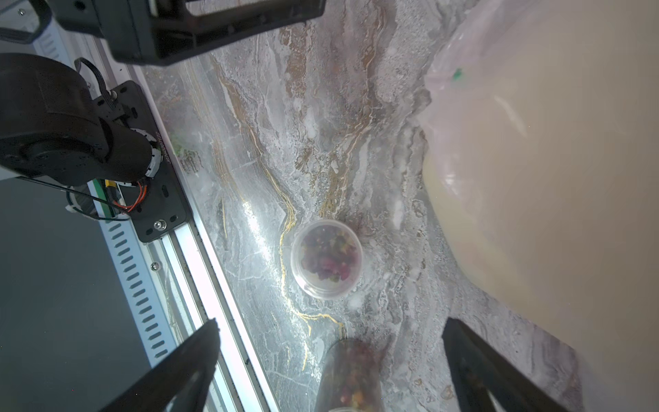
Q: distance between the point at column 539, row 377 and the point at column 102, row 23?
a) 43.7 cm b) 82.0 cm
a
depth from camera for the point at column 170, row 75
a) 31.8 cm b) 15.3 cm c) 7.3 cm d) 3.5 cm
a
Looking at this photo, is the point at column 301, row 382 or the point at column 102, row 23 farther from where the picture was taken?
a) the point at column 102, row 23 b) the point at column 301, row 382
b
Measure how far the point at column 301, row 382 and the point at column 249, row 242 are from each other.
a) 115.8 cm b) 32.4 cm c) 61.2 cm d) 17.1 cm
d
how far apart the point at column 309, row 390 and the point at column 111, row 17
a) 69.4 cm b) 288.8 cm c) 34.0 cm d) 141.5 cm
c
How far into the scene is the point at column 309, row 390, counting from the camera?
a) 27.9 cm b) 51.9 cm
a
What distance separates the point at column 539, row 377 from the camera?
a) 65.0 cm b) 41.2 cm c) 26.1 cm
c
